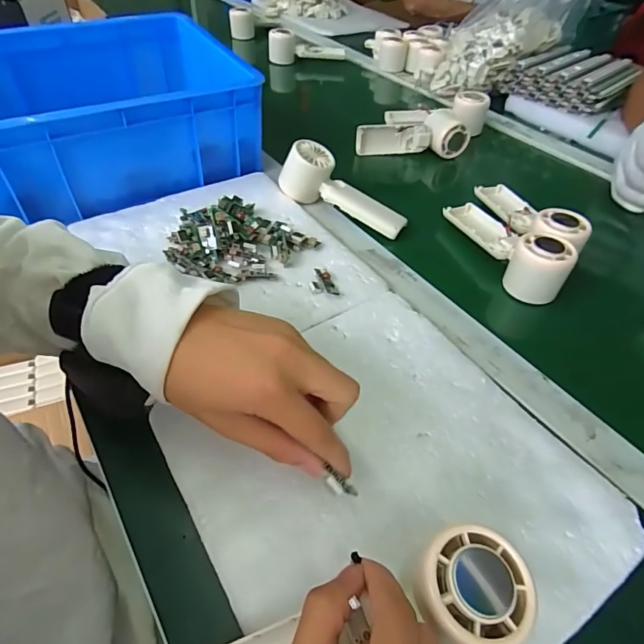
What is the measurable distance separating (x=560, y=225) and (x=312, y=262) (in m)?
0.259

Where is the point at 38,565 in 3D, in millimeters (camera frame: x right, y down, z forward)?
(-169, 145, 257)

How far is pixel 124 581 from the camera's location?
34.5 cm

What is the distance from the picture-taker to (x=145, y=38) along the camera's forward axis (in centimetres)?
59.4

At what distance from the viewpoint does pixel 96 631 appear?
283 mm

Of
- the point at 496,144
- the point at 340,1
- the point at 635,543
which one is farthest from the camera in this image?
the point at 340,1

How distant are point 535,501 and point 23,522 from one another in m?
0.316

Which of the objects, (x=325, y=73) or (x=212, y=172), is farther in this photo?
(x=325, y=73)

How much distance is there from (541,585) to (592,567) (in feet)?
0.118

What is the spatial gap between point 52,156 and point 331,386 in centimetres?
38.9

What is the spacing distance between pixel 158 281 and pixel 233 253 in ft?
0.581

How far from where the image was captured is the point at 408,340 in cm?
38.3

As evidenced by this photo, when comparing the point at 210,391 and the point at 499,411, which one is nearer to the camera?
the point at 210,391

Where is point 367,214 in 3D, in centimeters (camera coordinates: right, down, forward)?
(5.4, -12.8, 51.3)

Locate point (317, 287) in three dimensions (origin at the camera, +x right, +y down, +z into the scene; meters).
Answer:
(-0.004, -0.034, 0.417)

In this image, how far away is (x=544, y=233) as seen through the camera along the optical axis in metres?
0.438

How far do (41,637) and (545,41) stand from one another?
1034 millimetres

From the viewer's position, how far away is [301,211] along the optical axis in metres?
0.524

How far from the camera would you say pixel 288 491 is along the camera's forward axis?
0.289 meters

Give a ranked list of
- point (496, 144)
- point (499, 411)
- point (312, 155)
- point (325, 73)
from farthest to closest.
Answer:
point (325, 73) > point (496, 144) > point (312, 155) > point (499, 411)

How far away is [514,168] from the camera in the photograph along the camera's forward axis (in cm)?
83.3

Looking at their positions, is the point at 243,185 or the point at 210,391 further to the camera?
the point at 243,185

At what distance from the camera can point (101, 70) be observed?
596 mm
